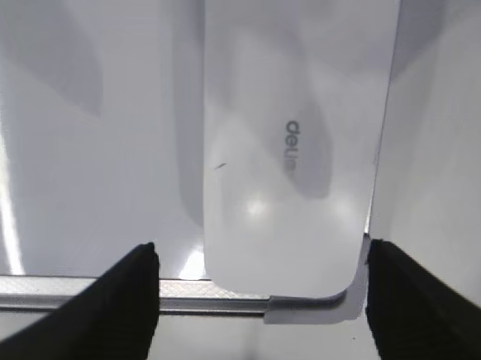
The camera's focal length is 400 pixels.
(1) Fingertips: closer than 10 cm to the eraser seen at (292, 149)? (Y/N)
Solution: Y
